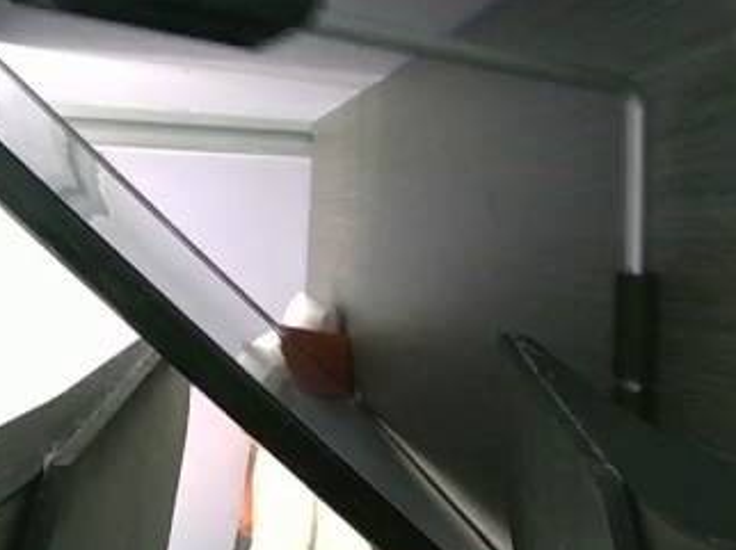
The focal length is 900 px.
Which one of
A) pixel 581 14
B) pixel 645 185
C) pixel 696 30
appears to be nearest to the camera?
pixel 696 30

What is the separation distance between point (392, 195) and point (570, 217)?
219 millimetres

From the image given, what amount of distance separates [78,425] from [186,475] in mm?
715

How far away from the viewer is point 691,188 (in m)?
0.20

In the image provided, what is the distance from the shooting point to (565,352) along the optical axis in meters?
0.26

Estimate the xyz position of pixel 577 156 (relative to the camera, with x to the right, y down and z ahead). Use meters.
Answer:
(0.059, -0.034, 0.255)

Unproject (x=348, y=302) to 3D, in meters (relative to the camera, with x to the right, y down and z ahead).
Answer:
(-0.013, 0.017, 0.574)

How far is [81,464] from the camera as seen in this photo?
0.09 metres

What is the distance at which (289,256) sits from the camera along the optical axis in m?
0.78

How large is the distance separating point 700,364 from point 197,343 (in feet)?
0.39

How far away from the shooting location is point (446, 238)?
0.37 metres

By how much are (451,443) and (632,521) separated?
28.1cm

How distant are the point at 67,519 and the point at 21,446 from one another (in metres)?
0.01

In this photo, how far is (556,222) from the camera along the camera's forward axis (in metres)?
0.27

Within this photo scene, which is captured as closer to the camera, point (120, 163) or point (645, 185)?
point (645, 185)

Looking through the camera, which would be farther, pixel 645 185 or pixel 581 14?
pixel 581 14

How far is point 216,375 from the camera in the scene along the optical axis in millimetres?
121

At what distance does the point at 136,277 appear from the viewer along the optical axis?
121mm

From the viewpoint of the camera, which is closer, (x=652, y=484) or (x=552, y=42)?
(x=652, y=484)

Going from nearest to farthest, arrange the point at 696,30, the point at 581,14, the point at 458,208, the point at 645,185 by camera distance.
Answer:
the point at 696,30
the point at 645,185
the point at 581,14
the point at 458,208

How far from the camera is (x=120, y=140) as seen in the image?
29.06 inches

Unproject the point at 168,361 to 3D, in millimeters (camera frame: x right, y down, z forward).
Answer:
(-27, 12, 120)

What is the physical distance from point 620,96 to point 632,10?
0.072 feet
